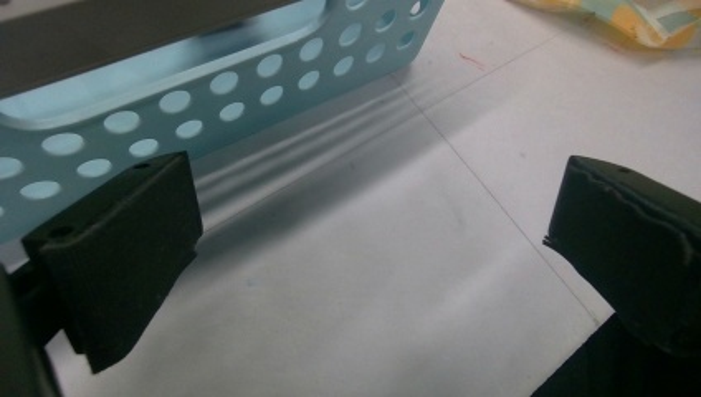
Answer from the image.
Depth-wise, which is further back, the basket wall seen at column 250, row 78 or the spot at column 443, row 250? Return JSON.
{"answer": "spot at column 443, row 250"}
dist the basket wall seen at column 250, row 78 to the spot at column 577, row 212, in inches? Return JSON.
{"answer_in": 3.8}
Which is more close to camera, the spot at column 518, row 189 or the spot at column 577, row 212? Return JSON.
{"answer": "spot at column 577, row 212"}
